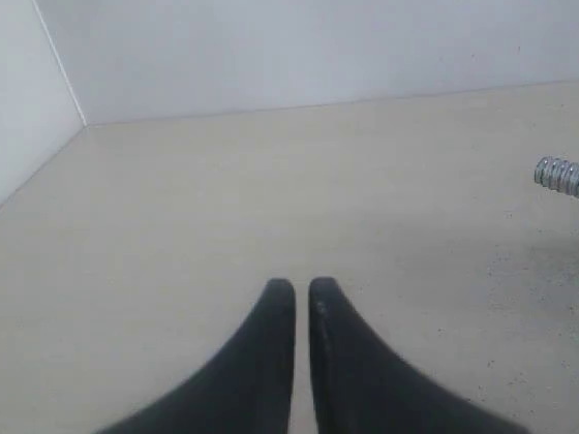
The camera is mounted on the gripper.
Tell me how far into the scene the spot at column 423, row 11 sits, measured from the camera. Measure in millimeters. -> About 578 mm.
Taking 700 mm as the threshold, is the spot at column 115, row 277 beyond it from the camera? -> No.
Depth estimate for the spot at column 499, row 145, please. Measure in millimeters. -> Looks like 529 mm.
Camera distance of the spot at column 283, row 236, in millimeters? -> Its depth is about 446 mm.
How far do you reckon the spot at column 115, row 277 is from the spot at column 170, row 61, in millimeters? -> About 332 mm apart.
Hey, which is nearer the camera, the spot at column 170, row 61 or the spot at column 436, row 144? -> The spot at column 436, row 144 is in front.
